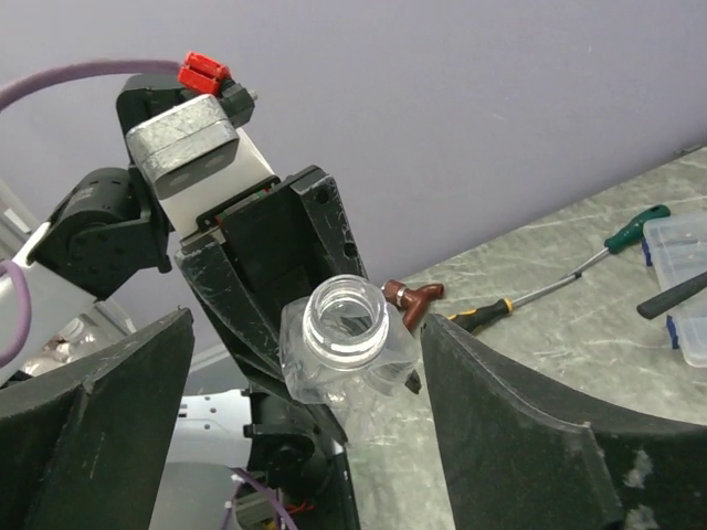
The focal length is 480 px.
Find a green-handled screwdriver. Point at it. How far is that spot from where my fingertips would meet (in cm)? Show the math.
Where the fingertips would meet: pixel (304, 323), depth ≈ 14.9 cm
Green-handled screwdriver: pixel (629, 236), depth ≈ 60.0 cm
Ahead = object depth − fingertip depth = 60.0 − 14.9 = 45.1 cm
Right of the fingertips ≈ 39.2 cm
Down from the fingertips ≈ -5.1 cm
Distance = √(ahead² + right² + down²) = √(45.1² + 39.2² + (-5.1)²) = 60.0 cm
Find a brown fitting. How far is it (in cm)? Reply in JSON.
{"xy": [410, 298], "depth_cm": 67.9}
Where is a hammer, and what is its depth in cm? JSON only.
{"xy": [690, 287], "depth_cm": 47.6}
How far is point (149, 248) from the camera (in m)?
0.311
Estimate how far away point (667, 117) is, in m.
0.677
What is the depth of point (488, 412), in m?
0.088
